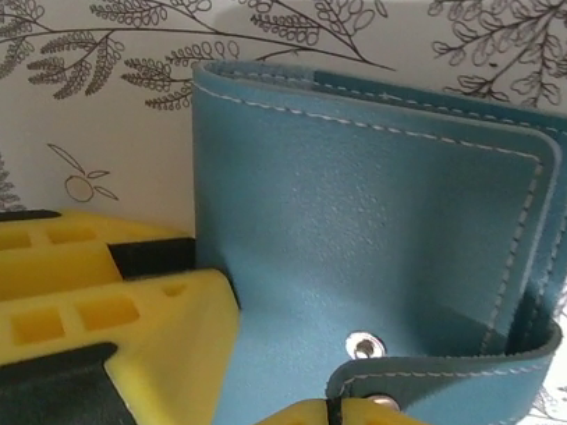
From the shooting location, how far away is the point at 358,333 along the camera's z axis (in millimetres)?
103

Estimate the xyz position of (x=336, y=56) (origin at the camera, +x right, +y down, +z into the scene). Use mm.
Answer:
(11, -32, 113)

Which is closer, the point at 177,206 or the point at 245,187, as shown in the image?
the point at 245,187

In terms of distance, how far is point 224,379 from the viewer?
0.128m

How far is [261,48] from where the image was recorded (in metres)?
0.117

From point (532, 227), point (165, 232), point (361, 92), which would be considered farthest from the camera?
point (165, 232)

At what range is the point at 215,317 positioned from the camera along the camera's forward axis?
0.379 ft

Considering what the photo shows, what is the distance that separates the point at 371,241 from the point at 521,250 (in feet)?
0.080

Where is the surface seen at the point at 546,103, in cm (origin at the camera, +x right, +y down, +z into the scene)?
(5.2, -2.1, 10.3)

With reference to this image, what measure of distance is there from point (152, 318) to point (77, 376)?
18mm

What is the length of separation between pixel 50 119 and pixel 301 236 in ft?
0.271

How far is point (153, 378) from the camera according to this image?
0.308ft

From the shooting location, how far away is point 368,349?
10.5 centimetres

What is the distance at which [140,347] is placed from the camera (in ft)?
0.306

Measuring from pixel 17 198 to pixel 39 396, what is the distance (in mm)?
92

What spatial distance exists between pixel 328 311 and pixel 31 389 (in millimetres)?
51

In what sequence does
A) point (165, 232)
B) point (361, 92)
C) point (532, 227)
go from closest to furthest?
point (532, 227)
point (361, 92)
point (165, 232)

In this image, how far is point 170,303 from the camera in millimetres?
107

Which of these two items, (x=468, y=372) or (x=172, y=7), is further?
(x=172, y=7)

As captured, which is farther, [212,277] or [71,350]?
[212,277]

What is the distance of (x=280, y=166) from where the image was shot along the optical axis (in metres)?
0.093

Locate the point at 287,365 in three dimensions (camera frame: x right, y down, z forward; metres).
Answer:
(0.001, 0.032, 0.115)

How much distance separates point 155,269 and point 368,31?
0.073m
